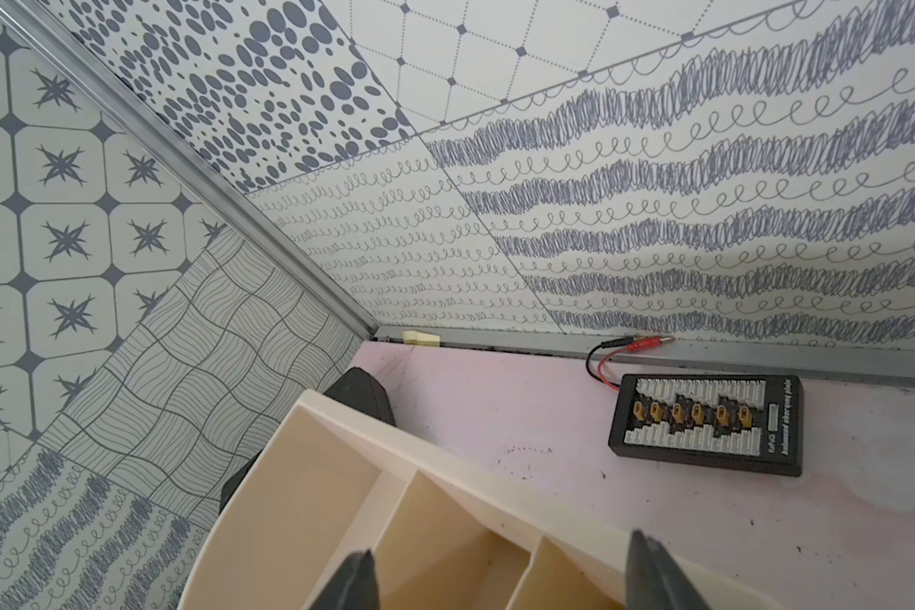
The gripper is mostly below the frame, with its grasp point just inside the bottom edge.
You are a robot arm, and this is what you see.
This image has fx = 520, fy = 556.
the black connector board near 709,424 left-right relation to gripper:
right
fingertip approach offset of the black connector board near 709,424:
0.25 meters
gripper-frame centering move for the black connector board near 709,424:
right by 0.16 meters, down by 0.18 meters
